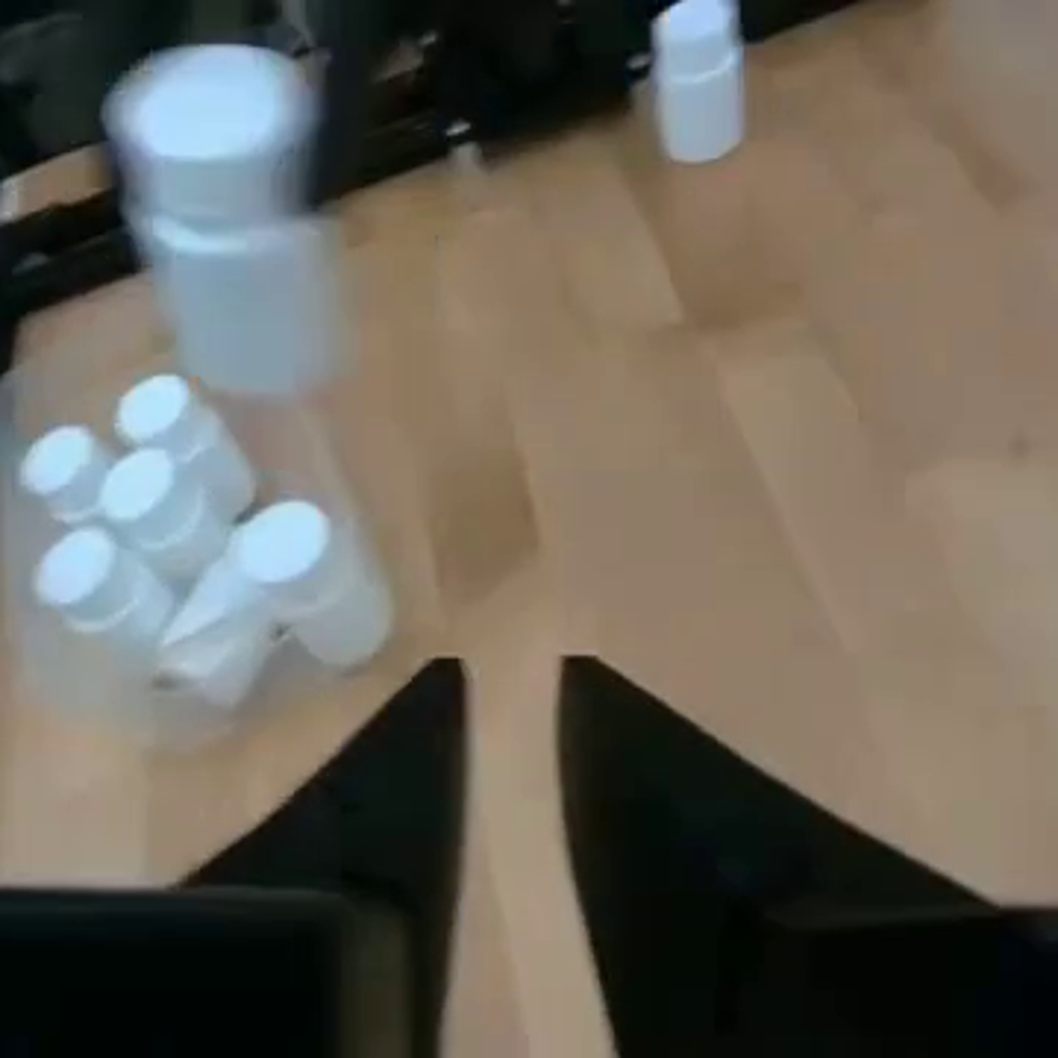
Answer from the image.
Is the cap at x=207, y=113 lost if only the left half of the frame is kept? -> no
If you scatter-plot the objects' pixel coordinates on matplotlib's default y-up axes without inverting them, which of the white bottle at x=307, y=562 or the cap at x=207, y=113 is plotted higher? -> the white bottle
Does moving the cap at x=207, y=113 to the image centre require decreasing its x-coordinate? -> no
